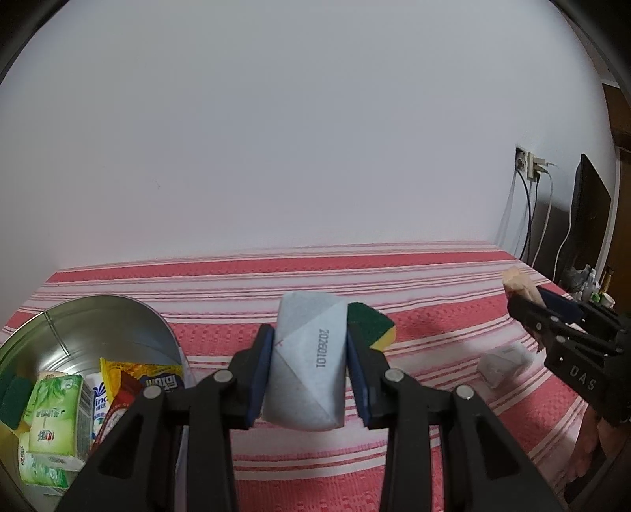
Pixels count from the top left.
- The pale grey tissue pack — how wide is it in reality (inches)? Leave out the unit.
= 1.3
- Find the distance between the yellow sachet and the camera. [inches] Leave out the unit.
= 5.2
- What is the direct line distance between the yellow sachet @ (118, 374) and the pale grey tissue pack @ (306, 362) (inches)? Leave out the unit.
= 6.0
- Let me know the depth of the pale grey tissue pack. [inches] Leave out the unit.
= 3.9
